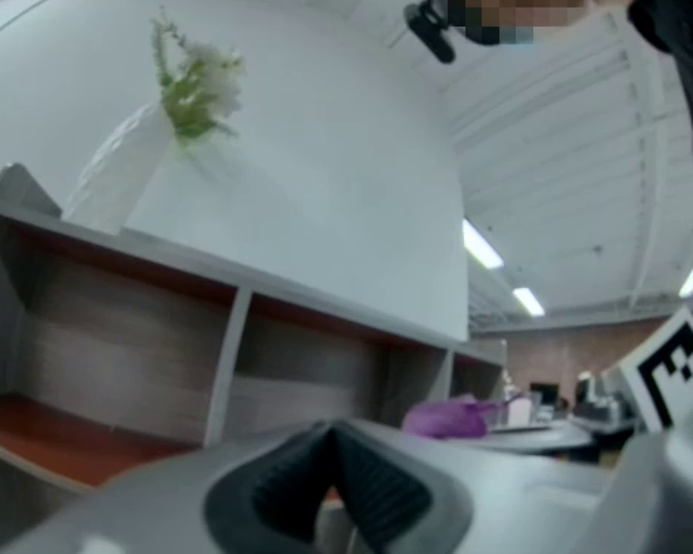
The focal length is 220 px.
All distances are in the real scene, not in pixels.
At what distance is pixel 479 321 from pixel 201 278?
639.4cm

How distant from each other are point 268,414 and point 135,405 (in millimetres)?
186

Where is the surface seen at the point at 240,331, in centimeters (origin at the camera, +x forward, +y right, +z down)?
(17.0, -8.9, 4.4)

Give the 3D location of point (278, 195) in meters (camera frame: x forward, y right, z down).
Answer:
(0.382, -0.118, -0.147)

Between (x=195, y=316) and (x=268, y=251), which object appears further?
(x=268, y=251)

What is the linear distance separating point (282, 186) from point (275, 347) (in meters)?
0.285

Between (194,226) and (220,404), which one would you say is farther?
(194,226)

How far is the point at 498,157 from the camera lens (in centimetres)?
156.6

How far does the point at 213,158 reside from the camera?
1.081 feet

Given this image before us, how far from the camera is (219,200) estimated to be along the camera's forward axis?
0.320 m

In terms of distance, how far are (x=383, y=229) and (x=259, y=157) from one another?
0.982 ft

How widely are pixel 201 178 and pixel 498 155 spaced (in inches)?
81.97

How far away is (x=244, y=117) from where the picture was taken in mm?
383

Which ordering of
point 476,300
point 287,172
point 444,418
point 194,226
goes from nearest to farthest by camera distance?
point 444,418
point 194,226
point 287,172
point 476,300

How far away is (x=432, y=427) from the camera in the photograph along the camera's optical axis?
13.5 cm

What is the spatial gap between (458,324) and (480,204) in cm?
201.0

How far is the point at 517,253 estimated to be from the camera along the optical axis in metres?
2.651

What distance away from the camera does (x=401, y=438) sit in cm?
7.8

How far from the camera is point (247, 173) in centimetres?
35.8

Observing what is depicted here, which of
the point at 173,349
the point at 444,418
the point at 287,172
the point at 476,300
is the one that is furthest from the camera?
the point at 476,300

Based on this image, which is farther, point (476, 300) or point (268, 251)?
point (476, 300)

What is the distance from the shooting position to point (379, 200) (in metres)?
0.533

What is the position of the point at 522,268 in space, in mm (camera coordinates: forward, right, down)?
(2944, 2641, -211)
